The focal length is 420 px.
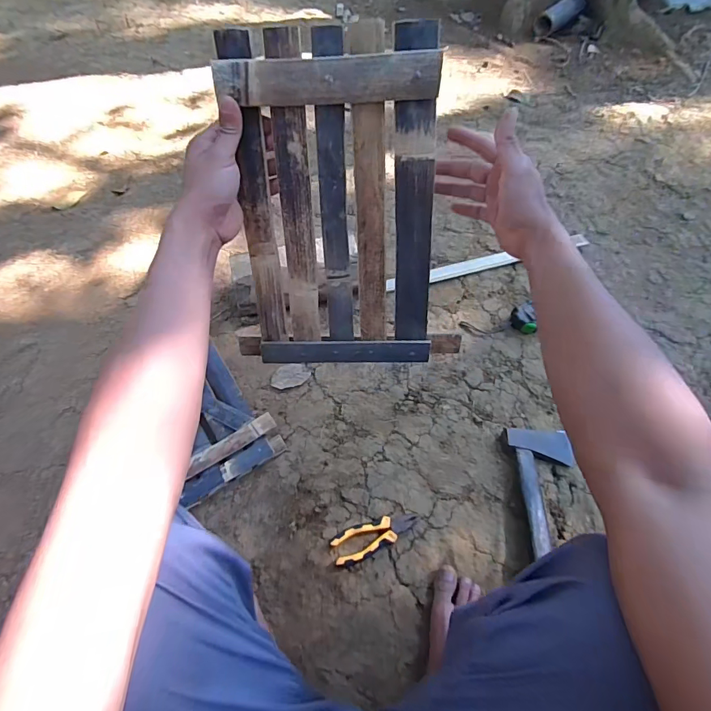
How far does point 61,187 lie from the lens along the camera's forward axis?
47.64 inches

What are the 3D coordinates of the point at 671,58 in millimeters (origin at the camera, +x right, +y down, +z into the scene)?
(1180, -1113, 1581)

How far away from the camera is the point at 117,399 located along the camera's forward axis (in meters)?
0.312

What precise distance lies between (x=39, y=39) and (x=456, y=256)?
6.720 ft

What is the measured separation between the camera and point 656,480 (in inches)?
11.39

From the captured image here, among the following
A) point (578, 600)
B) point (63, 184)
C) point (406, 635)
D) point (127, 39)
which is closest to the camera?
point (578, 600)

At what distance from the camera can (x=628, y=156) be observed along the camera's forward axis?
4.121 feet

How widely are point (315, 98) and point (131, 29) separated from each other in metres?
2.054

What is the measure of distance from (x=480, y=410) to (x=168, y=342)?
657 mm

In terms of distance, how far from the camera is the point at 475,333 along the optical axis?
3.077 feet

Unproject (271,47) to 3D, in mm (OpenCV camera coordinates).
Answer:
(-76, -277, 364)

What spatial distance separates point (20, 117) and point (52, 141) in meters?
0.247

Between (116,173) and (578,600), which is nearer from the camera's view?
(578,600)

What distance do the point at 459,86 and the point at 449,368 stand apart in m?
1.215

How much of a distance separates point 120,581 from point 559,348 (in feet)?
1.230

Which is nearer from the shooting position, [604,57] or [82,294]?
[82,294]

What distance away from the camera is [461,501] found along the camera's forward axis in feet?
2.476

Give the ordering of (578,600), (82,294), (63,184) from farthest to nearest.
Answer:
1. (63,184)
2. (82,294)
3. (578,600)

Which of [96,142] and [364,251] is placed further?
[96,142]

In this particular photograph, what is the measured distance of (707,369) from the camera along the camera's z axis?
892 millimetres

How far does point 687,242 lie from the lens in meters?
1.067

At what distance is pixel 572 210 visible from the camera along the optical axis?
3.705ft

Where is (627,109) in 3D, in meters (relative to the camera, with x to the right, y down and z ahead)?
(0.890, -0.809, 1.387)
